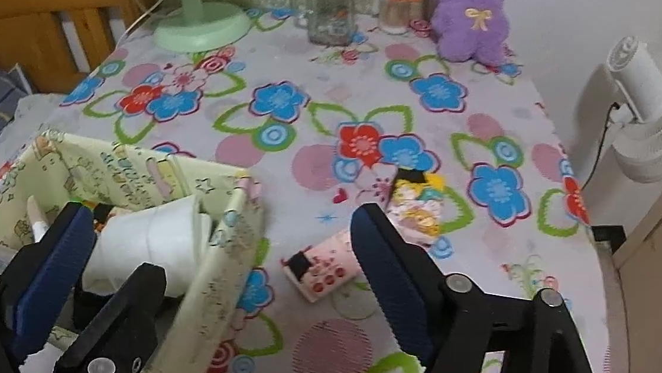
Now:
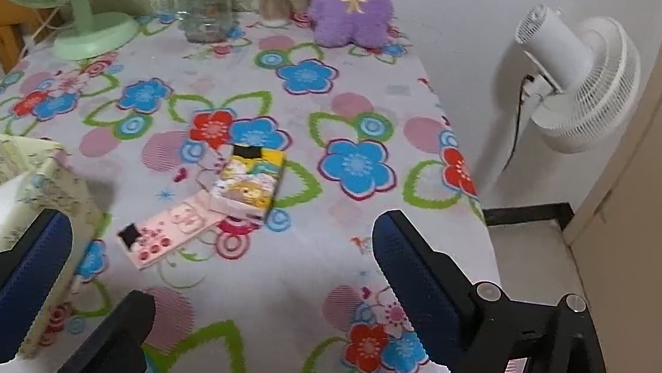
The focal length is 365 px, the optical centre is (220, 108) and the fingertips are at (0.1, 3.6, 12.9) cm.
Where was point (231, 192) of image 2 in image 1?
[407, 220]
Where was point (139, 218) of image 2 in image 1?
[306, 245]
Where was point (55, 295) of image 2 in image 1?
[216, 332]
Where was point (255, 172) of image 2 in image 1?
[424, 198]
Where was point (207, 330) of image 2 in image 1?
[384, 362]
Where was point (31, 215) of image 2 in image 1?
[225, 260]
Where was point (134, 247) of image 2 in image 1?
[305, 277]
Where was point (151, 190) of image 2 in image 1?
[310, 212]
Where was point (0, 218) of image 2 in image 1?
[177, 261]
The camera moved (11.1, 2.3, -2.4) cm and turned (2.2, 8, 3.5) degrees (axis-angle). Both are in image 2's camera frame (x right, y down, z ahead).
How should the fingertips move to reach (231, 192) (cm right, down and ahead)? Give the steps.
Same point in image 1: (407, 220)
Lens distortion: too large to triangulate
Estimated depth ≈ 29.9 cm
Right of the camera = (x − centre x) × depth ÷ focal length = (231 − 220) × 29.9 ÷ 365 = 0.9 cm
Down from the camera = (y − centre y) × depth ÷ focal length = (192 − 108) × 29.9 ÷ 365 = 6.9 cm
Offset = (right, down, depth) − fingertips = (0.9, 6.9, 29.9) − (0.1, 3.6, 12.9) = (0.8, 3.3, 17.0) cm
Between the fingers? no
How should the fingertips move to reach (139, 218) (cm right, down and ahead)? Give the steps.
Same point in image 1: (306, 245)
Lens distortion: too large to triangulate
Estimated depth ≈ 31.7 cm
Right of the camera ≈ -7.4 cm
Down from the camera ≈ 10.0 cm
Offset = (right, down, depth) − fingertips = (-7.4, 10.0, 31.7) − (0.1, 3.6, 12.9) = (-7.5, 6.4, 18.8) cm
Between the fingers? no
